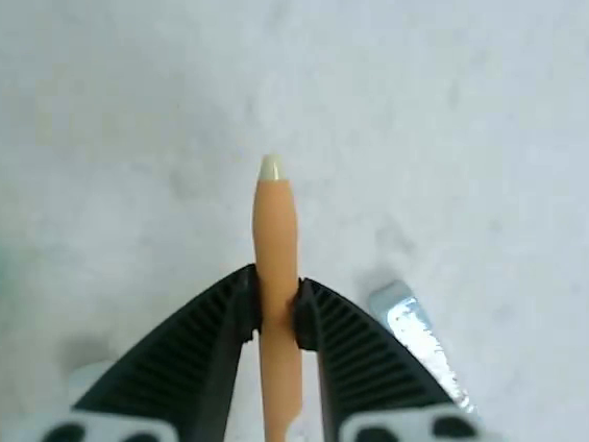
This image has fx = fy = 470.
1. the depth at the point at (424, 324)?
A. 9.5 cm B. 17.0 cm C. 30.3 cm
B.
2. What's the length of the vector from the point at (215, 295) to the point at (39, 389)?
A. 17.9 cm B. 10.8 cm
B.
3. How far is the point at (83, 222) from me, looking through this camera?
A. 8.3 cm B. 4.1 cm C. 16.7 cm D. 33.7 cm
C.
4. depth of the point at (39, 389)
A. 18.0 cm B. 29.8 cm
A.
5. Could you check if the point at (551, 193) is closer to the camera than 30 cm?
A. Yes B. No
A.
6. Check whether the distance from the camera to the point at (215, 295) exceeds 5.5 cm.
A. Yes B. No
A.
